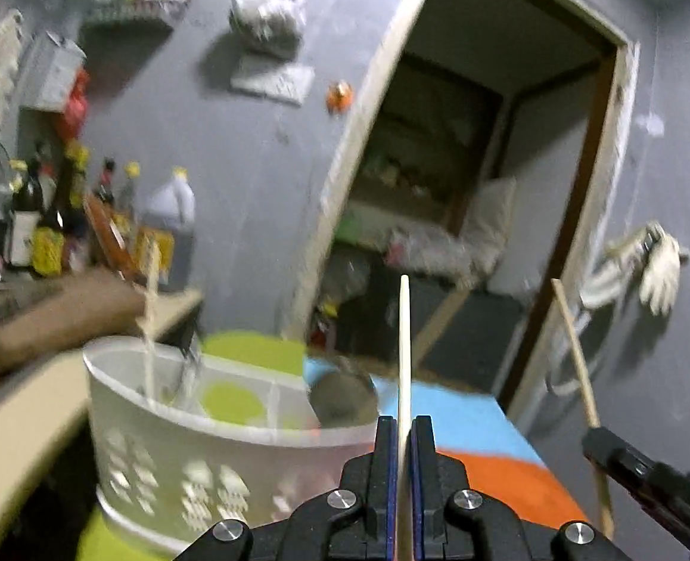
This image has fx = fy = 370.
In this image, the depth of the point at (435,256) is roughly 4.5 feet.
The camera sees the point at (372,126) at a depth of 6.6 feet.
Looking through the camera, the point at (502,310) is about 4.3 feet away.
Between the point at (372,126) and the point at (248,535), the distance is 7.2 feet.
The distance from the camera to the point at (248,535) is 0.2 feet.
